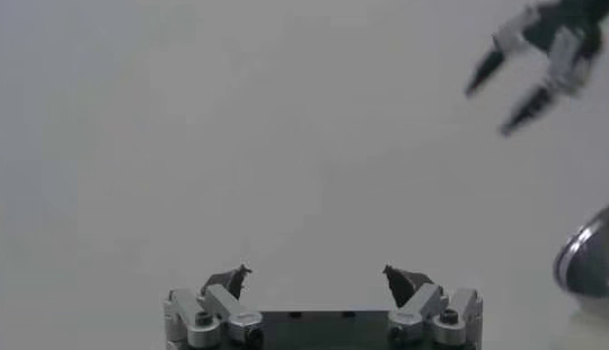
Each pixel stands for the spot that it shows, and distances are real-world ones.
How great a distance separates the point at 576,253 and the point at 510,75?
38.6 cm

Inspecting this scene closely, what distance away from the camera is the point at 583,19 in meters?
0.347

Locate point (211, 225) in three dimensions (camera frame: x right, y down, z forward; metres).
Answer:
(-0.165, 0.089, 0.650)

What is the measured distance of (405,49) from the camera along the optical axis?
663mm

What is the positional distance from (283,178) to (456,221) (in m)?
0.307

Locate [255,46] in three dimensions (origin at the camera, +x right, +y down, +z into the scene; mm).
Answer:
(-87, -224, 659)

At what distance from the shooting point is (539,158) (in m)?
0.650

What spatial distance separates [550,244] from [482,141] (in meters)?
0.207

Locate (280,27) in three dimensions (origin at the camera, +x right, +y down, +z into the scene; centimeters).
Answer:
(-4.3, -25.8, 66.1)

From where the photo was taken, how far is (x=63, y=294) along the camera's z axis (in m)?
0.649

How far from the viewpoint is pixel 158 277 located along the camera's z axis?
0.650 m

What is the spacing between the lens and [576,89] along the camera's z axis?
1.103 ft

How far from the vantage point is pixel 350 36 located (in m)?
0.661

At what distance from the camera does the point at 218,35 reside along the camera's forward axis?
2.164 feet

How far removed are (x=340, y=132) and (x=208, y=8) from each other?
32.0 centimetres

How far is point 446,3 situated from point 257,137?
1.344 feet

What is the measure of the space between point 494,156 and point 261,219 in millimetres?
423

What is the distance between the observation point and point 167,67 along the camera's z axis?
2.157 ft
